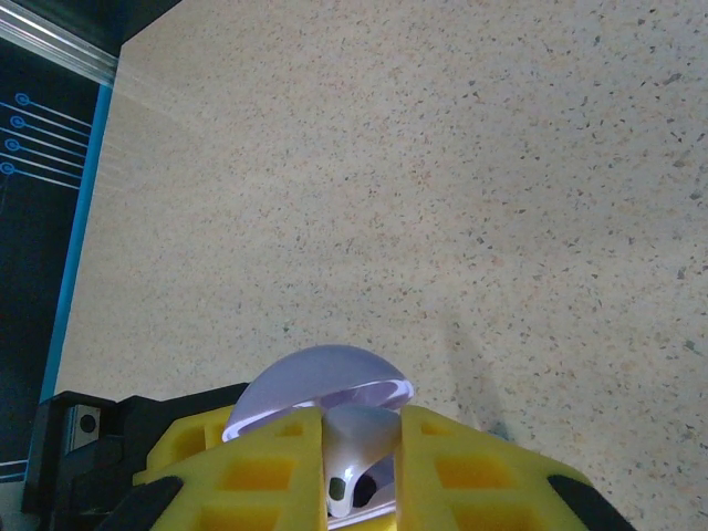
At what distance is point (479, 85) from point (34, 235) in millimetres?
700

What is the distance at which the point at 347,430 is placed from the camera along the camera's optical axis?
8.2cm

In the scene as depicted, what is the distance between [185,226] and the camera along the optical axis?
1.531 ft

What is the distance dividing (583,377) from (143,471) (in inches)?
7.61

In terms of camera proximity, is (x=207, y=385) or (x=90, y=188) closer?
(x=207, y=385)

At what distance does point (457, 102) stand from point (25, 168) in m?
0.686

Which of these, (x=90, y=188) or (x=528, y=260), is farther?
(x=90, y=188)

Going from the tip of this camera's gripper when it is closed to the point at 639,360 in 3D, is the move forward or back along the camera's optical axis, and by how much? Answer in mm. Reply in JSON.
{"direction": "forward", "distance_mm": 105}

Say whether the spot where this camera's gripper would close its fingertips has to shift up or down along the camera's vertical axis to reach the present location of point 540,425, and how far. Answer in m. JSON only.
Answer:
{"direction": "down", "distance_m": 0.044}

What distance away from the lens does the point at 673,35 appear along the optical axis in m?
0.213

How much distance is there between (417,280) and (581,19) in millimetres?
176

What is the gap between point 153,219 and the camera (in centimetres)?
51.4

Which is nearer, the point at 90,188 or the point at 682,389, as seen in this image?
the point at 682,389

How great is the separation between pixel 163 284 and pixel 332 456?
44.3cm

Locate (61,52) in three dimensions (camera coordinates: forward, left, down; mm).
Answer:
(683, 469, -347)

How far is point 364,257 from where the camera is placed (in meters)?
0.308

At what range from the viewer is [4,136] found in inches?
25.12

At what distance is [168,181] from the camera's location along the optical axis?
1.664 feet

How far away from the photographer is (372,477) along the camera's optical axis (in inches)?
3.84

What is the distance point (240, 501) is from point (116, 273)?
573 millimetres

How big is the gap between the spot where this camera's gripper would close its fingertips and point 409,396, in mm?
19

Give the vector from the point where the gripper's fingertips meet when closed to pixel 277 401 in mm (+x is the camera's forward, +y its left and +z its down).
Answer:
(7, 19, -4)

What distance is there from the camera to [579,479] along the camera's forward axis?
0.062 m

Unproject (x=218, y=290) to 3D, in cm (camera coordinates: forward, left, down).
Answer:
(40.8, 12.9, 1.9)

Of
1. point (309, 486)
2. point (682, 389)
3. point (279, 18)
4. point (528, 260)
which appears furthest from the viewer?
point (279, 18)

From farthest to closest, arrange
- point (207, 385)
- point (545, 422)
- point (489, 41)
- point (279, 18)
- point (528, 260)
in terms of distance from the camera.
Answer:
point (279, 18), point (207, 385), point (489, 41), point (528, 260), point (545, 422)

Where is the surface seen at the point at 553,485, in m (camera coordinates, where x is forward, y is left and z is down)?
(0.060, -0.028, 0.030)
